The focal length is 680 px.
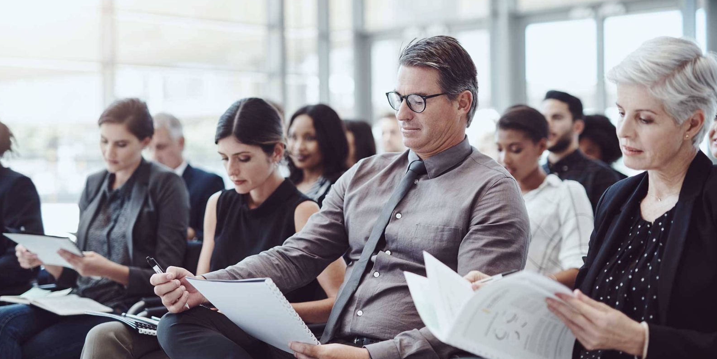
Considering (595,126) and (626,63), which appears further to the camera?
(595,126)

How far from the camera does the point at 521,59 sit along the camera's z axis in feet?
27.5

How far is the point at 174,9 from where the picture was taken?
7.77m

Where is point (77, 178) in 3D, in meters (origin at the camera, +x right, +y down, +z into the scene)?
(-2.91, -0.01, 7.08)

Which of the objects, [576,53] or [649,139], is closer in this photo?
[649,139]

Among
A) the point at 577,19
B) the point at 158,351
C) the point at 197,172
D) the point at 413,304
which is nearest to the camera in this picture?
the point at 413,304

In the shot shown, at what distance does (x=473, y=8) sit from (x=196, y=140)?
3.85 meters

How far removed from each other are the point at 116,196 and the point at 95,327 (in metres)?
0.98

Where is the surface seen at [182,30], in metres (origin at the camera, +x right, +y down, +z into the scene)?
(-2.03, -1.72, 7.85)

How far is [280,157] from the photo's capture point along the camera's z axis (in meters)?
2.68

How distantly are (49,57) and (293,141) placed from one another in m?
4.19

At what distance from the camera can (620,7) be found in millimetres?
7588

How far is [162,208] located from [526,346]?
6.52ft

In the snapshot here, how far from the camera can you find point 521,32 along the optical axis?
8.39m

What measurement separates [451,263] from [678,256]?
0.61 meters

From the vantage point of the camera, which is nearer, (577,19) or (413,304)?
(413,304)

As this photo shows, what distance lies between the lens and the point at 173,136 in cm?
448

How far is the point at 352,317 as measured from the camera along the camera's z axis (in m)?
1.94

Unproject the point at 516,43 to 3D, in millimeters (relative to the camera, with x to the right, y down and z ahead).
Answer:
(1950, -1678, 8405)

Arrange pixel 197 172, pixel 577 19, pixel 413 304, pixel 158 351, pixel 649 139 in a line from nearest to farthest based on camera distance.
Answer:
pixel 649 139
pixel 413 304
pixel 158 351
pixel 197 172
pixel 577 19

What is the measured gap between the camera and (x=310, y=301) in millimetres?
2289

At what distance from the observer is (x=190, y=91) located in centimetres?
787

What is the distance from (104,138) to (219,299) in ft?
5.20
